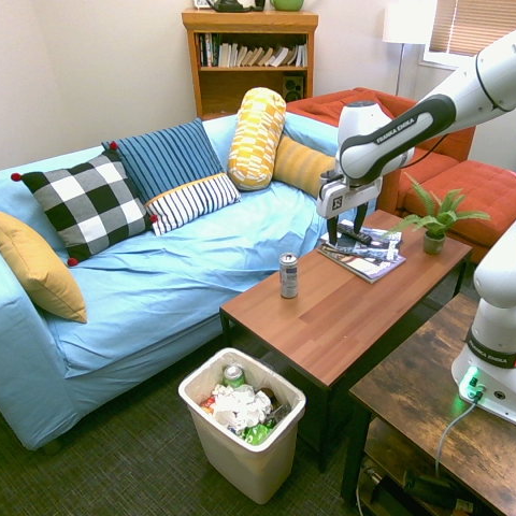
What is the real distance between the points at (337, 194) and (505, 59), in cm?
43.8
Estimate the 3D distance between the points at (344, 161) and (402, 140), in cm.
12.8
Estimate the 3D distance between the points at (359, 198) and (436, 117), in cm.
35.8
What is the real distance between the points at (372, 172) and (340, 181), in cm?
17.3
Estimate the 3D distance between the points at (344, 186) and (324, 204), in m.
0.07
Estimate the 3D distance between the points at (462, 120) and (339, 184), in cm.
33.7
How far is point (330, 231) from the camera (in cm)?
107.6
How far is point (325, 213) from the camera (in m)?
0.99
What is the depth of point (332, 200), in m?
0.99
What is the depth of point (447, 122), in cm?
71.6
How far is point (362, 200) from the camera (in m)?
1.07
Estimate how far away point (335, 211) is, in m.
1.01
